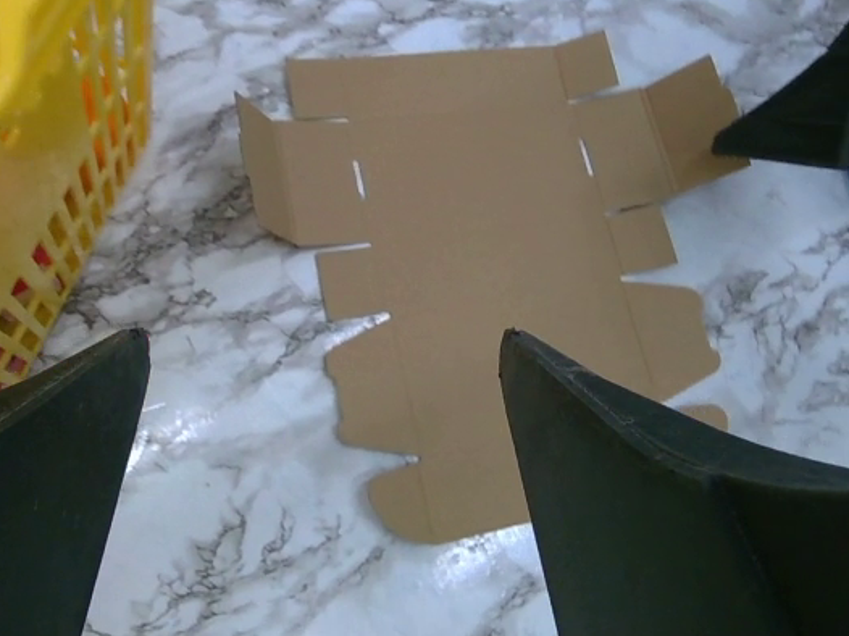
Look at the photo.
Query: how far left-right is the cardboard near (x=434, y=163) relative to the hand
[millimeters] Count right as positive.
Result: 68
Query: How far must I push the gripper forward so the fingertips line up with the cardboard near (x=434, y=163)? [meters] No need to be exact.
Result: 0.26
